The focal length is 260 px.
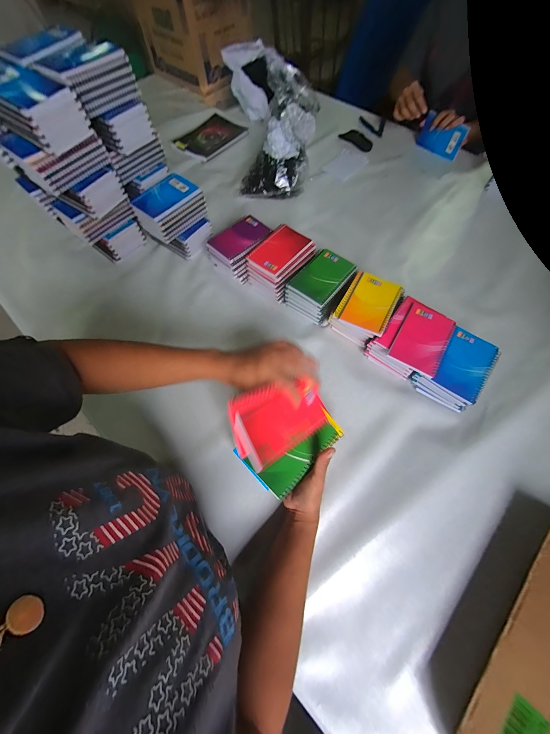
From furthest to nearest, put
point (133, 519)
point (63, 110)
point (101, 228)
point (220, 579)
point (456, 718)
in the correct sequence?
point (101, 228)
point (63, 110)
point (456, 718)
point (220, 579)
point (133, 519)

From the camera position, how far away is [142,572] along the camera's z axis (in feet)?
0.634

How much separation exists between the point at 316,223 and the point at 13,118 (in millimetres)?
593

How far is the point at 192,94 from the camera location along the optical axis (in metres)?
0.980

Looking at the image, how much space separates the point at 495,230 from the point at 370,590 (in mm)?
845

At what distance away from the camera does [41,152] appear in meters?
0.431

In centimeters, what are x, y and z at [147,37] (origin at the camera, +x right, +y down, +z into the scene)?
(-45.8, -118.0, 93.8)

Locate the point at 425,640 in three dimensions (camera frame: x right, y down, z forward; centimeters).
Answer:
(19.6, 35.7, 34.2)

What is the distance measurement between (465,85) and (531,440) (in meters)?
1.054

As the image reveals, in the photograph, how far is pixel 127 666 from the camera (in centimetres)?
15.1

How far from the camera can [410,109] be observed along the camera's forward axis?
76.0 cm

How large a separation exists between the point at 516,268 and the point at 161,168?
2.821 feet

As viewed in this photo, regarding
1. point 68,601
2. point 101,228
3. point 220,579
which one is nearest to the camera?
point 68,601

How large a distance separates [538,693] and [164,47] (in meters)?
1.711

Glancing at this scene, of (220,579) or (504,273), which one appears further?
(504,273)

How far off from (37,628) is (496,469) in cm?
55.8

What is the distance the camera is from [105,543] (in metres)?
0.194

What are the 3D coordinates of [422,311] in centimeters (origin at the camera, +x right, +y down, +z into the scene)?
(27.4, -10.3, 48.6)

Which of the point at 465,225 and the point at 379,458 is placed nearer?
the point at 379,458

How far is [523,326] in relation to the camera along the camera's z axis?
1.756ft

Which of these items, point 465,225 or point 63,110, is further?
point 465,225

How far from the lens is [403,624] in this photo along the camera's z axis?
0.351 m

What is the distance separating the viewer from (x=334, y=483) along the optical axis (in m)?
0.432
